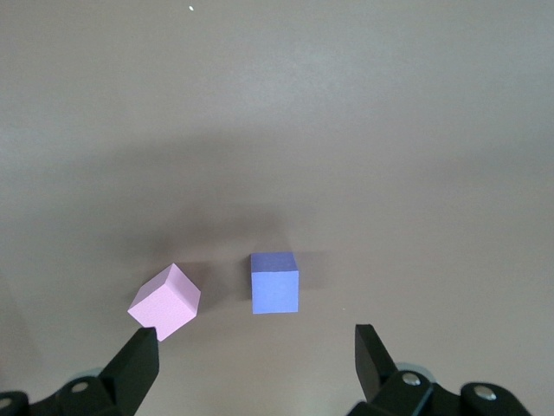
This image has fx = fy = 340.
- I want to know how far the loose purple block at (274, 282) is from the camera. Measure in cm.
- 42 cm
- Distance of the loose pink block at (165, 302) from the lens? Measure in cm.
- 41 cm
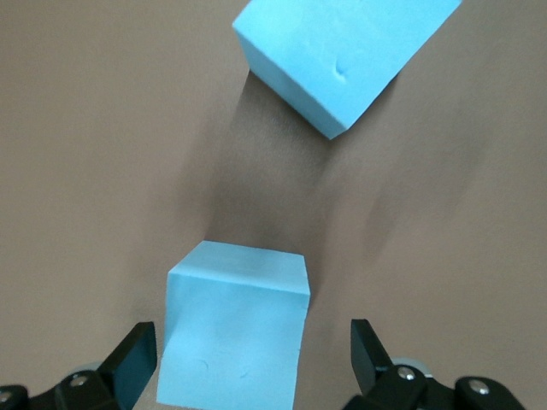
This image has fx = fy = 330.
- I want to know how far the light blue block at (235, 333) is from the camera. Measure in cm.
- 14 cm
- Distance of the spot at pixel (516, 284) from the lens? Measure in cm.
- 19 cm
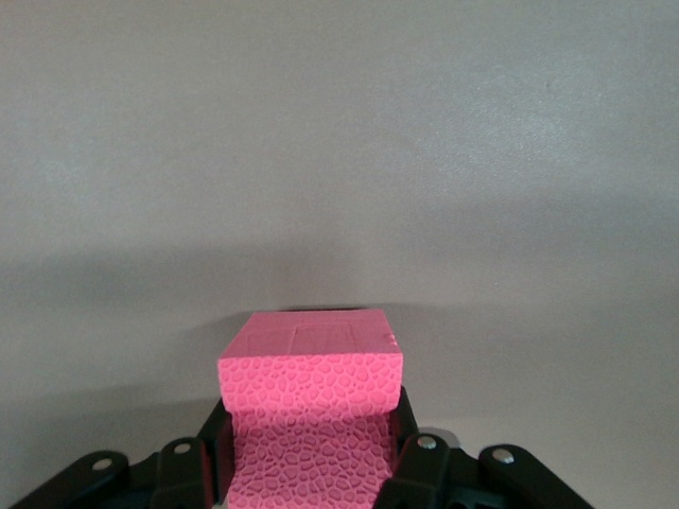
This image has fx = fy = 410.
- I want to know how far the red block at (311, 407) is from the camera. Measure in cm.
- 13 cm
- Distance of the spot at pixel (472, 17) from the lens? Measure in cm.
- 19 cm
